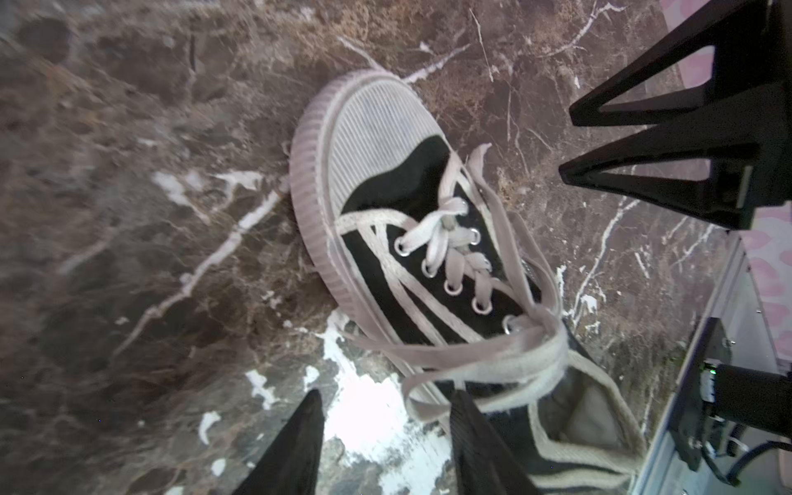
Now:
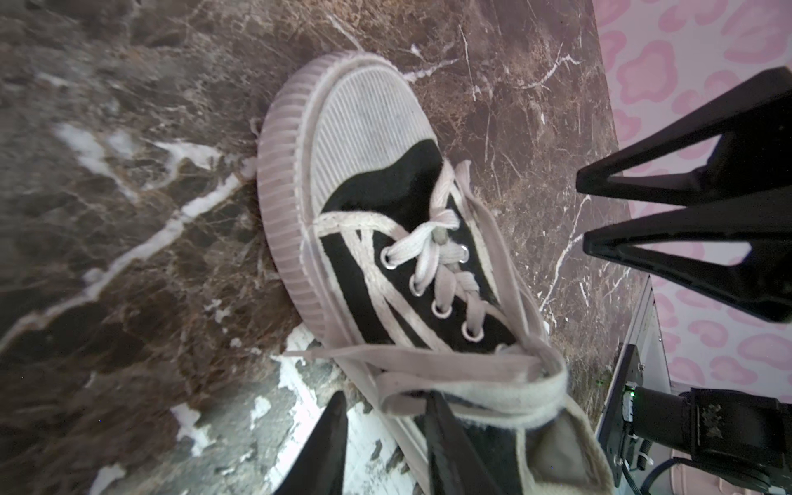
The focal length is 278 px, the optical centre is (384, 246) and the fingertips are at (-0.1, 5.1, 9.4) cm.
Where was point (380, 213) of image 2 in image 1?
[391, 209]
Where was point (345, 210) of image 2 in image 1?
[360, 210]
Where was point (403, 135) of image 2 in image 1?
[408, 136]
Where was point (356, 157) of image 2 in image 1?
[366, 164]
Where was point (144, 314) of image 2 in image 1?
[221, 305]
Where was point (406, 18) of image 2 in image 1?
[413, 18]
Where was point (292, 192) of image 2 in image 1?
[316, 201]
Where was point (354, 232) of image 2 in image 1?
[369, 227]
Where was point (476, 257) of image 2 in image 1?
[488, 238]
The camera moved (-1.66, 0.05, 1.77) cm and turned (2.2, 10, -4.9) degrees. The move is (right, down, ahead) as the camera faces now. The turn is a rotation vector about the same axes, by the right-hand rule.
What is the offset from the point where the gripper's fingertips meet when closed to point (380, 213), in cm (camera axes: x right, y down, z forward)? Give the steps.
Match in image 1: (391, 209)
Lens distortion: small
Corrected for the turn = (391, 209) rotated by (-2.2, -10, 4.9) degrees = (345, 218)
Shift in x = 345 - 380 = -35 px
Pixels from centre = 345 - 384 = -39 px
Depth = (focal length × move right - pixels from centre × move ahead) / shift = (278 × (-1.66) - (-39) × 1.77) / (-35) = (-461.48 - (-69.03)) / (-35) = -392.45 / (-35) = 11.2 cm
Right of the camera = (x - centre x) × depth / focal length = (380 - 384) × 11.2 / 278 = -0.2 cm
Down from the camera = (y - centre y) × depth / focal length = (213 - 246) × 11.2 / 278 = -1.3 cm
Offset = (right, down, depth) - fingertips = (-0.2, -1.3, 11.2) - (-0.1, 5.1, 9.4) = (-0.1, -6.4, 1.8) cm
Would the fingertips close on that exact spot? no
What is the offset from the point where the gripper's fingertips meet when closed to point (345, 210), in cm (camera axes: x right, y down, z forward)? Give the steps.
Match in image 1: (360, 210)
Lens distortion: small
Corrected for the turn = (360, 210) rotated by (-2.2, -10, 4.9) degrees = (313, 216)
Shift in x = 313 - 345 = -32 px
Pixels from centre = 313 - 384 = -71 px
Depth = (focal length × move right - pixels from centre × move ahead) / shift = (278 × (-1.66) - (-71) × 1.77) / (-32) = (-461.48 - (-125.67)) / (-32) = -335.81 / (-32) = 10.5 cm
Right of the camera = (x - centre x) × depth / focal length = (345 - 384) × 10.5 / 278 = -1.5 cm
Down from the camera = (y - centre y) × depth / focal length = (210 - 246) × 10.5 / 278 = -1.4 cm
Offset = (right, down, depth) - fingertips = (-1.5, -1.4, 10.5) - (-0.1, 5.1, 9.4) = (-1.4, -6.5, 1.1) cm
Would the fingertips close on that exact spot? no
